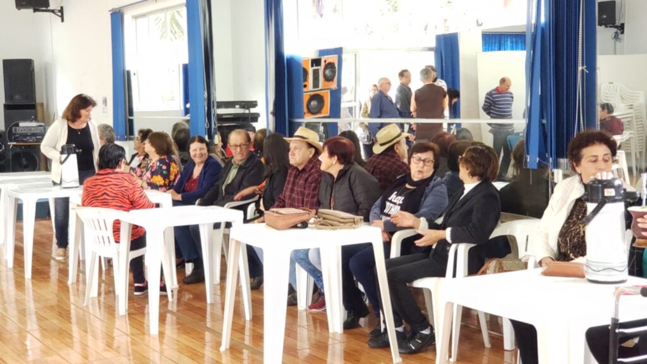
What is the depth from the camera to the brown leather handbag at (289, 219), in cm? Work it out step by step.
Opposite edges: (263, 217), (314, 217)
True size across the line of sight ≈ 24.7 cm
Size in the image = 314 - 263 = 51 px
Focal length ≈ 820 px
Depth = focal length * true size / size in the image = 820 * 24.7 / 51 = 397.1 cm
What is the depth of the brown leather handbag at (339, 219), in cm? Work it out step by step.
Opposite edges: (311, 219), (364, 222)
True size across the line of sight ≈ 25.4 cm
Size in the image = sqrt((364 - 311)^2 + (222 - 219)^2) = 53 px
Depth = focal length * true size / size in the image = 820 * 25.4 / 53 = 393.0 cm
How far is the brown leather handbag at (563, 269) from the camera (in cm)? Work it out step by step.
Opposite edges: (543, 268), (585, 270)
True size across the line of sight ≈ 13.9 cm
Size in the image = sqrt((585 - 543)^2 + (270 - 268)^2) = 42 px
Depth = focal length * true size / size in the image = 820 * 13.9 / 42 = 271.4 cm
